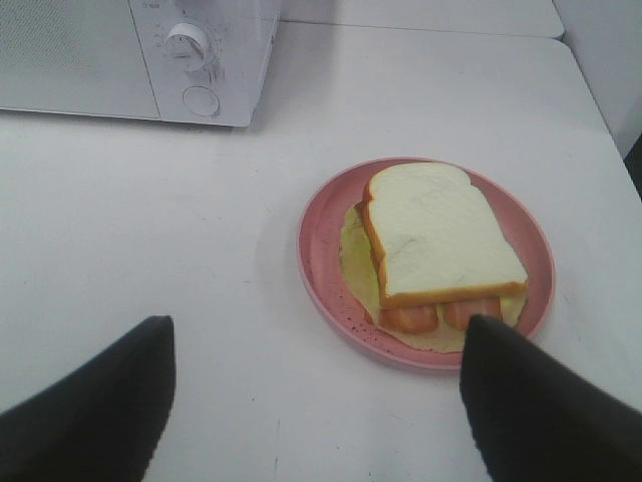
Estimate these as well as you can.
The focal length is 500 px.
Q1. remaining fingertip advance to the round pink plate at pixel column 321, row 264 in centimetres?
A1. 28.0

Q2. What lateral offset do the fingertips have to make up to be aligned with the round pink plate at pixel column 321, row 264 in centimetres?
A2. 0.7 right

